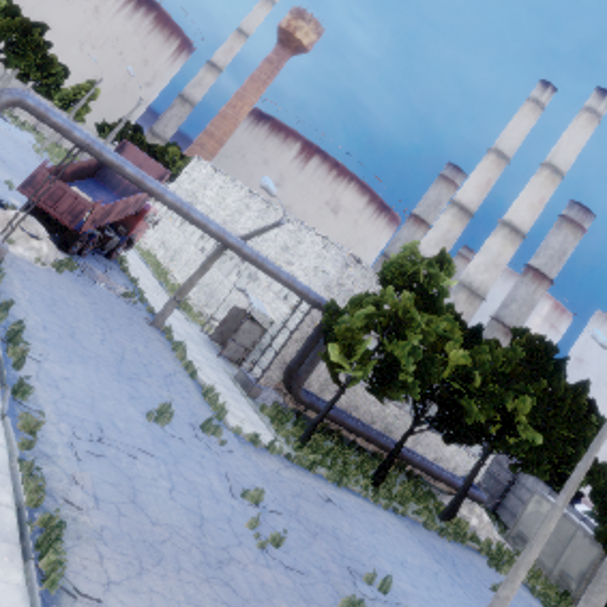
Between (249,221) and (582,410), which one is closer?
(582,410)

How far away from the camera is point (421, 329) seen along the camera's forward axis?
97.1 ft

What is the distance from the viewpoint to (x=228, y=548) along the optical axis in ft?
57.7

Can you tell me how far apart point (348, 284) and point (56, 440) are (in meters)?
20.4

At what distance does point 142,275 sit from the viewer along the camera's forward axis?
43044 mm

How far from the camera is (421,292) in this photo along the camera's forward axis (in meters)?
28.9

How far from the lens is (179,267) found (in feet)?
157

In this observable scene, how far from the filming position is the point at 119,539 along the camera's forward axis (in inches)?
587

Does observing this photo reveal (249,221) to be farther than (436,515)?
Yes

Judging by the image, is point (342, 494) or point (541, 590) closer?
point (342, 494)

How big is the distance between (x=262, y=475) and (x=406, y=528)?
8742mm

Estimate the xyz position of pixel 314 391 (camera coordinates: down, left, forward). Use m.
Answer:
(4.17, -0.87, 36.98)

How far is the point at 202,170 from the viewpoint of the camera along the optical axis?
53.9 m

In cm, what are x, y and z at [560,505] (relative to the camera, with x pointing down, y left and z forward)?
(611, -815, 2179)

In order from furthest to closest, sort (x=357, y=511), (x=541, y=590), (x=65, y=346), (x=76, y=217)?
(x=541, y=590)
(x=76, y=217)
(x=357, y=511)
(x=65, y=346)

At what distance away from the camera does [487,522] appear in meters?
39.1

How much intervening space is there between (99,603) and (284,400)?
23.7m

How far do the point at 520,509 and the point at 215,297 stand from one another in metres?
24.1

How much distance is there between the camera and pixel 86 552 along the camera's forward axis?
13827 millimetres

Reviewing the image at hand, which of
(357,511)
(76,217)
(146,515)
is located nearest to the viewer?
(146,515)

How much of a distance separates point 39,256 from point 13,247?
112 centimetres

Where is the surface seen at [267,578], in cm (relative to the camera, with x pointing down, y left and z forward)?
(607, 62, 1748)

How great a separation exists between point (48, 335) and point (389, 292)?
13.2m
